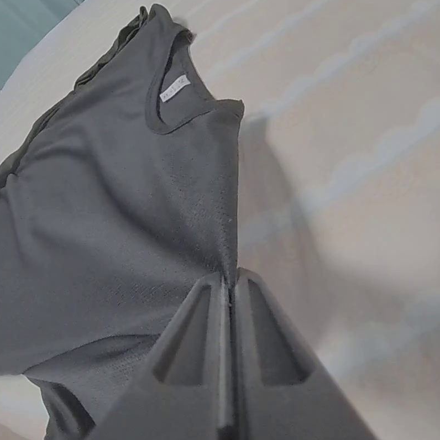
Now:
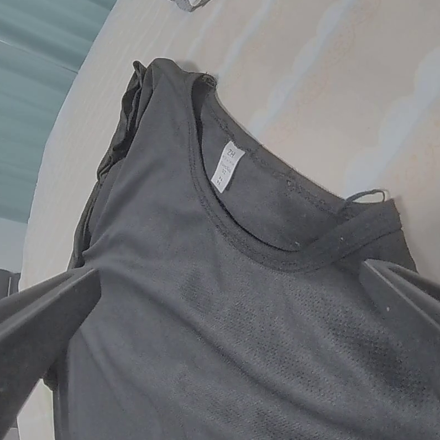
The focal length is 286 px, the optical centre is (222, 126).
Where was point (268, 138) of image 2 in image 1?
[213, 83]
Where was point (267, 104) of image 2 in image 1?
[224, 60]
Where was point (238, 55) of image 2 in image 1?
[220, 26]
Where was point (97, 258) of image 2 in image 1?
[47, 147]
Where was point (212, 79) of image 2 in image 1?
[192, 35]
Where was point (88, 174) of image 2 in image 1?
[61, 86]
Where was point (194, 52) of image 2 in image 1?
[191, 15]
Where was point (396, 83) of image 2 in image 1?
[305, 66]
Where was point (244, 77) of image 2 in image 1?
[218, 41]
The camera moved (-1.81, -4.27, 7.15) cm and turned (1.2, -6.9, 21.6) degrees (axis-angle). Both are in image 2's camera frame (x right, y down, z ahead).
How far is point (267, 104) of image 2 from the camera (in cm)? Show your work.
In image 1: (224, 60)
Lens distortion: small
Corrected for the turn = (224, 60) rotated by (-1.2, 6.9, -21.6) degrees = (234, 63)
Shift in y = 63 − 104 = -41 px
Pixels from centre = 63 − 126 = -63 px
Depth = (focal length × move down − pixels from centre × move ahead) / shift = (286 × (-4.27) − (-63) × 7.15) / (-41) = (-1221.22 − (-450.45)) / (-41) = -770.77 / (-41) = 18.8 cm
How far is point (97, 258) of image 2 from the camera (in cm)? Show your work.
In image 1: (47, 147)
Lens distortion: too large to triangulate
Depth by eye ≈ 30.5 cm
